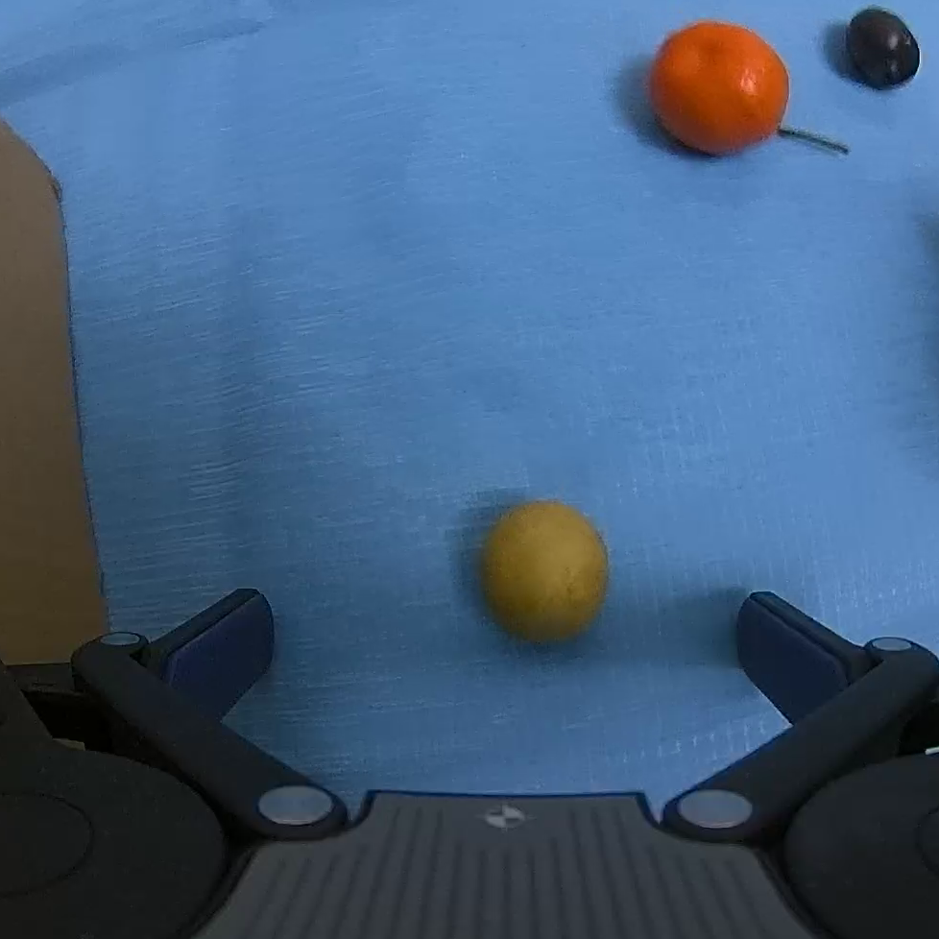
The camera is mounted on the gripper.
Q: For the longest reach from an image edge to the dark fruit @ (880, 49), should the arm enter from the left or right edge?
A: right
B: left
A: B
Q: To grab the dark fruit @ (880, 49) from the side while staying clear of the single yellow fruit @ (543, 570), approach from its right or left side, camera's view?
A: left
B: right
A: B
